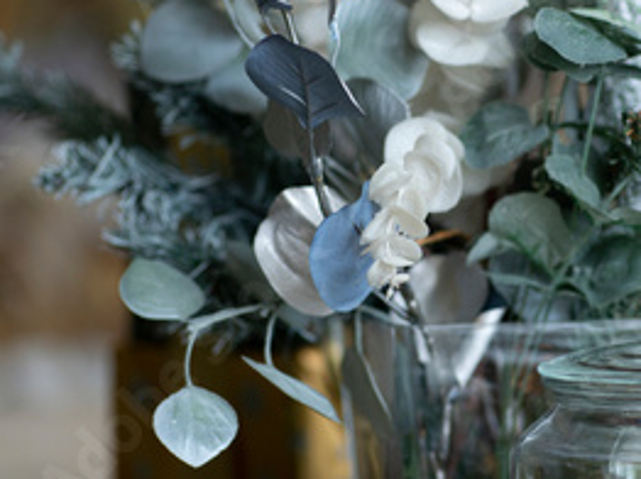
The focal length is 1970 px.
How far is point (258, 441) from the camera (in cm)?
121.5
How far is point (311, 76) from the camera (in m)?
0.874
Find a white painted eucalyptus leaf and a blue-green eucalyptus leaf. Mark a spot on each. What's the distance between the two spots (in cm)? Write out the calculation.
White painted eucalyptus leaf: at (292, 248), depth: about 93.5 cm
Blue-green eucalyptus leaf: at (343, 255), depth: about 88.9 cm
Difference in the image plane: about 2.6 cm
Depth difference = 93.5 - 88.9 = 4.6 cm
Straight-line distance = sqrt(difference in the image plane^2 + depth difference^2) = sqrt(2.6^2 + 4.6^2) = 5.3 cm
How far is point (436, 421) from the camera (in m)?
0.995
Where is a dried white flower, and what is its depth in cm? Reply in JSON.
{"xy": [409, 196], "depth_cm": 87.6}
